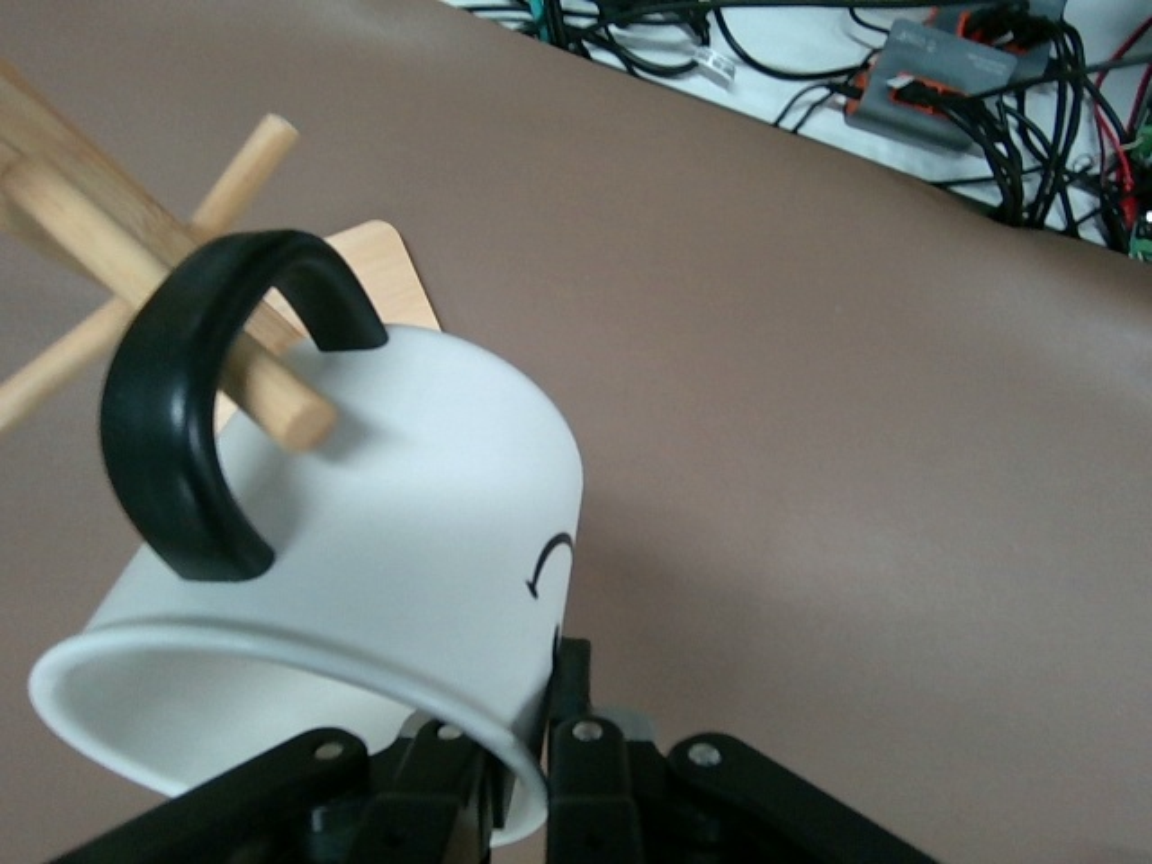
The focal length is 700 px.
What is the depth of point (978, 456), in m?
0.49
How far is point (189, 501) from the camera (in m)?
0.09
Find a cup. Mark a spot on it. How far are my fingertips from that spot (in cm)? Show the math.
Where the fingertips would meet: at (538, 703), depth: about 16.4 cm
Cup: at (366, 580), depth: about 11.2 cm
Forward = object depth - fingertip depth = 11.2 - 16.4 = -5.2 cm
Right of the fingertips: about -2.4 cm
Down from the fingertips: about -3.9 cm
Distance = sqrt(forward^2 + right^2 + down^2) = sqrt((-5.2)^2 + (-2.4)^2 + (-3.9)^2) = 6.9 cm
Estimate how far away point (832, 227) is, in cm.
49.2
